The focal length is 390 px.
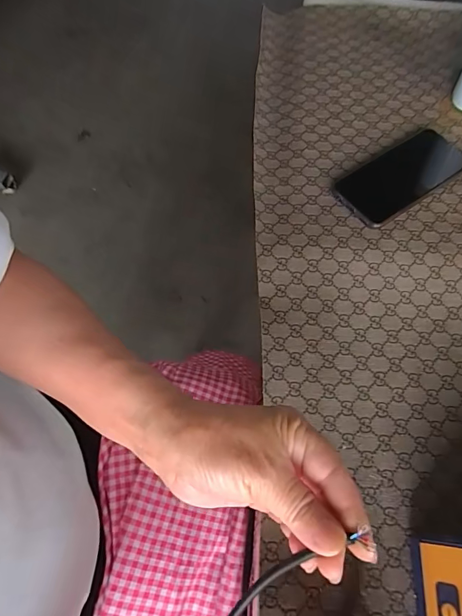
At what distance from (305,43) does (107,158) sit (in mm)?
971

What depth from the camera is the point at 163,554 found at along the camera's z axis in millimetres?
325

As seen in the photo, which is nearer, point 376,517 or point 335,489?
point 335,489

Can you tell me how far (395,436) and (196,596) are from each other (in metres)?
0.215

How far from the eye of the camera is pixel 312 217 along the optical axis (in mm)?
396

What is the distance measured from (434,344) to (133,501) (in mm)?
301

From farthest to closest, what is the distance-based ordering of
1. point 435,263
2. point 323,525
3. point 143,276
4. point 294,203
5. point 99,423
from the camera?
point 143,276 → point 294,203 → point 435,263 → point 99,423 → point 323,525

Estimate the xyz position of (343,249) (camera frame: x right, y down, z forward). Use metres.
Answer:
(0.115, -0.059, 0.380)

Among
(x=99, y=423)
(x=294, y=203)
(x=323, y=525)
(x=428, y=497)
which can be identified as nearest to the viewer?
(x=323, y=525)

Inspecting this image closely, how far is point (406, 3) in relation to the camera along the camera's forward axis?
55.3 cm

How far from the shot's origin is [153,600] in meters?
0.315

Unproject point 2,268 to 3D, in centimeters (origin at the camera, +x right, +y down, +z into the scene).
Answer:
(-13.6, -2.4, 25.2)

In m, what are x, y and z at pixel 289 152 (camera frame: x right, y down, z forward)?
(0.068, -0.177, 0.439)

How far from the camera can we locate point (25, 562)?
25.6 cm

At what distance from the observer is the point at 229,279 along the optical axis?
1.096 meters

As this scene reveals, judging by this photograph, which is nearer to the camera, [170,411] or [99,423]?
[170,411]

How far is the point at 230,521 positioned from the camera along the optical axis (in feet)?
1.164

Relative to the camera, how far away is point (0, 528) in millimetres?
256

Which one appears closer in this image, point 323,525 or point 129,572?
point 323,525

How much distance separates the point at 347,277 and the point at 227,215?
0.993 metres

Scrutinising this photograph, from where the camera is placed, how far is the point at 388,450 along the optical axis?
0.313m

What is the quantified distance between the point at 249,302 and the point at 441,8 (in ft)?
2.426

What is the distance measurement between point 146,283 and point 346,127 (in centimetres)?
74.1
